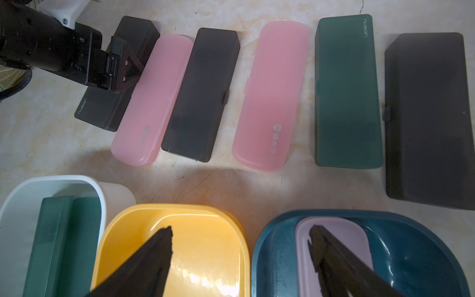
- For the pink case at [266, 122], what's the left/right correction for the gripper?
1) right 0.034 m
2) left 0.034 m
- 1)
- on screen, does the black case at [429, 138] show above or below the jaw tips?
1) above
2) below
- 1)
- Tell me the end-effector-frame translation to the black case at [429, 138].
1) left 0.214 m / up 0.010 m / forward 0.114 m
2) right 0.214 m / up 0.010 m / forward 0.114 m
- 2)
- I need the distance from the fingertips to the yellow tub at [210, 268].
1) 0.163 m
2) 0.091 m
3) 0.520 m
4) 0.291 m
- 1)
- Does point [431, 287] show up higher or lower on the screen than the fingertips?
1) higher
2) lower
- 2)
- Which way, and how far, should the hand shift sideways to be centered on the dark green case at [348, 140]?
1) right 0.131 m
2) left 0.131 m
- 1)
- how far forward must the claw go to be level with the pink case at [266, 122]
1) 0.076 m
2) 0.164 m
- 2)
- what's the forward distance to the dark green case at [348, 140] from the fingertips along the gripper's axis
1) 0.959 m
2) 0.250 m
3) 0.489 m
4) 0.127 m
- 4)
